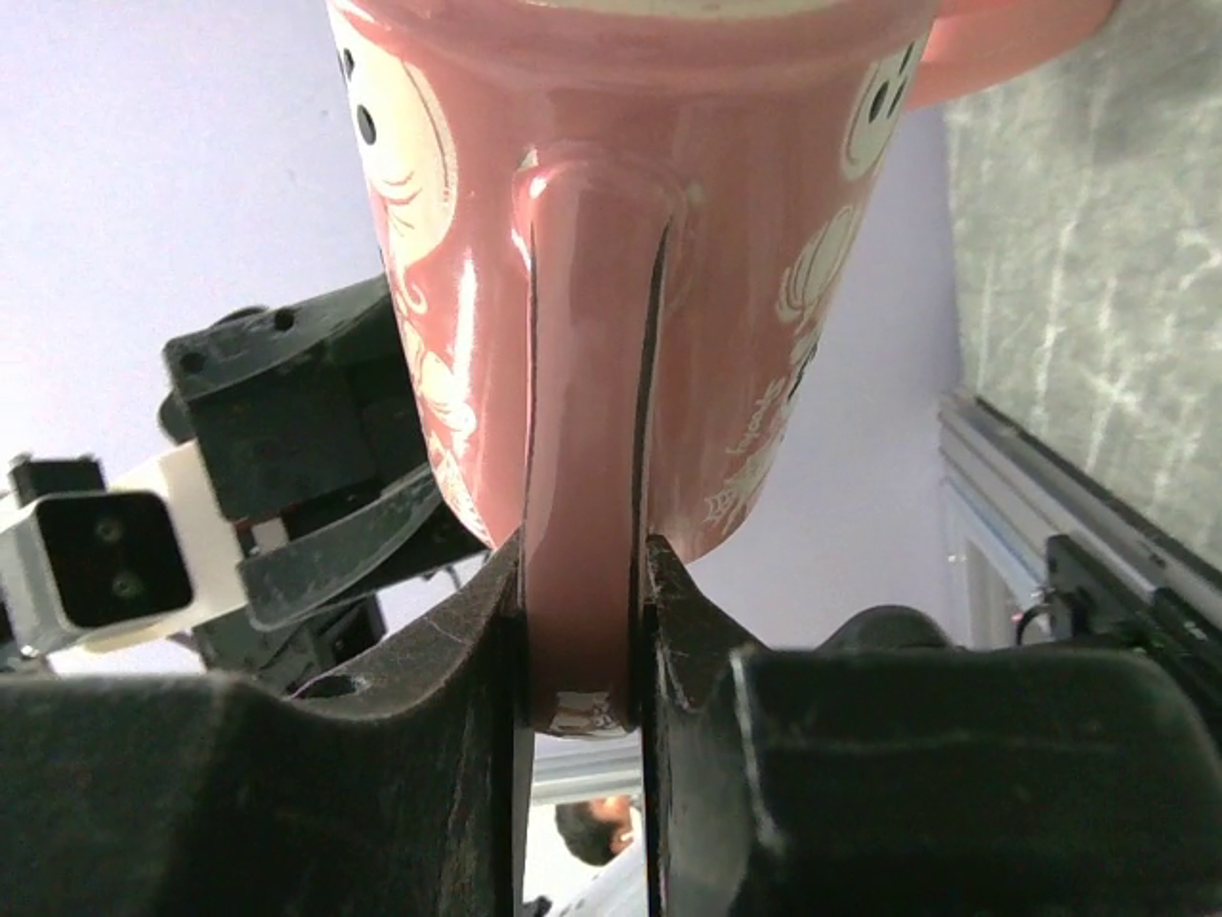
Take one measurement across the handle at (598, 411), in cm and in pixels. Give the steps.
Actual span ~ 8.0 cm
Edge pixels: (598, 153), (598, 732)
Span in pixels = 732 - 153 = 579 px
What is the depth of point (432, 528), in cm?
22.6
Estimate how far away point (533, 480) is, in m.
0.10
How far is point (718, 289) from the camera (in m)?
0.10
